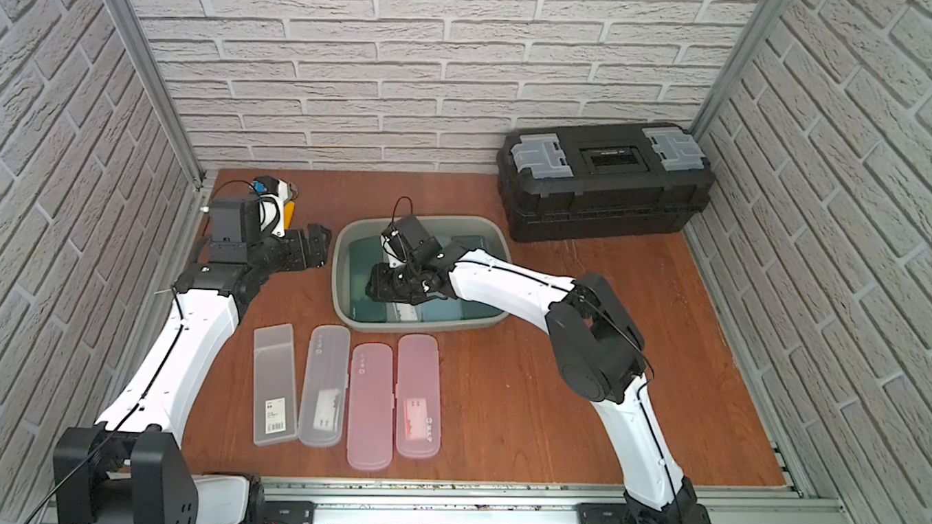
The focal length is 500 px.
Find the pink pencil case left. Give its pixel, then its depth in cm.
(370, 431), 84.1 cm
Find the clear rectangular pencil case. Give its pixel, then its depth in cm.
(274, 399), 86.0 cm
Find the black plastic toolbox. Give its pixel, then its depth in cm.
(610, 183), 99.1 cm
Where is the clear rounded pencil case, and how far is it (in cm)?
(325, 421), 84.5 cm
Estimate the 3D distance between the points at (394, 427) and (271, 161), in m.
0.713
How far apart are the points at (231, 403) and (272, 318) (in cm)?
17.7
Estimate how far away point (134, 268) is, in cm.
100.5
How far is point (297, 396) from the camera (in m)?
0.875
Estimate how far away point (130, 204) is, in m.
0.984
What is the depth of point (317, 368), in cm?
91.4
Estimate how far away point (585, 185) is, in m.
0.983
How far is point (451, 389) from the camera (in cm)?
90.0
